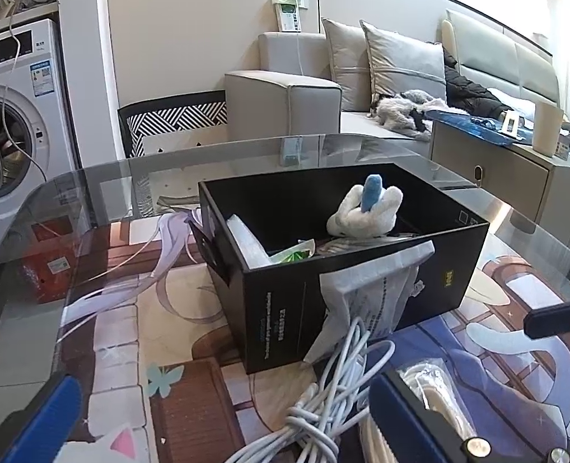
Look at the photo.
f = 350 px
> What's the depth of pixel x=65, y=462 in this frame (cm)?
11.9
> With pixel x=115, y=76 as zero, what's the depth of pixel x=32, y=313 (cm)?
-112.6
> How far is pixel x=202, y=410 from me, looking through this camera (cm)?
16.2
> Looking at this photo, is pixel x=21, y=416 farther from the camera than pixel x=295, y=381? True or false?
false
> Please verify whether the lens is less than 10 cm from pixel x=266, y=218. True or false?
false
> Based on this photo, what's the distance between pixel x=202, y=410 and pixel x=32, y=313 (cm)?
17.3
